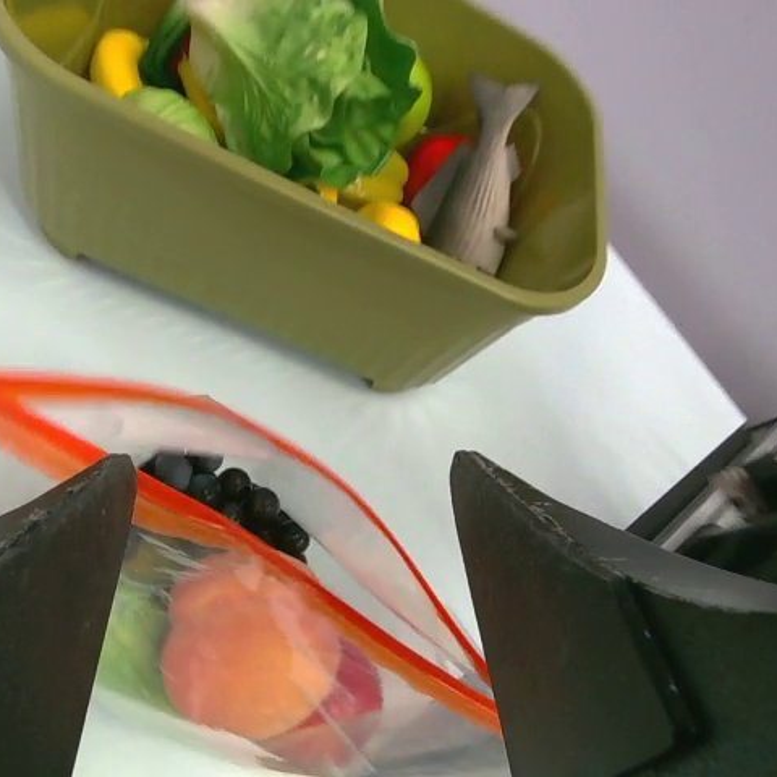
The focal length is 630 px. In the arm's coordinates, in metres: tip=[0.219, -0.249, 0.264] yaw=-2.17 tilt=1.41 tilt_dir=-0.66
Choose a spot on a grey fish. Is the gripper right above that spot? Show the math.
Grey fish: at (483, 162)
Where the gripper would land: (139, 632)
Error right in the image ≈ 0.209 m
Error up in the image ≈ 0.339 m
Image right, in the arm's axes = (cos(yaw), sin(yaw)) = (cos(-2.17), sin(-2.17)) = (-0.564, -0.826)
Image up, in the arm's axes = (-sin(yaw), cos(yaw)) = (0.826, -0.564)
Move = error right × image right + error up × image up = 0.209 × (-0.564, -0.826) + 0.339 × (0.826, -0.564) = (0.162, -0.364) m
Goal = tip + move = (0.219, -0.249) + (0.162, -0.364) = (0.381, -0.613) m
Distance to move = √(0.162² + (-0.364)²) = 0.398 m
Lined up (within 0.02 m)? 0.398 ≥ 0.02, so no
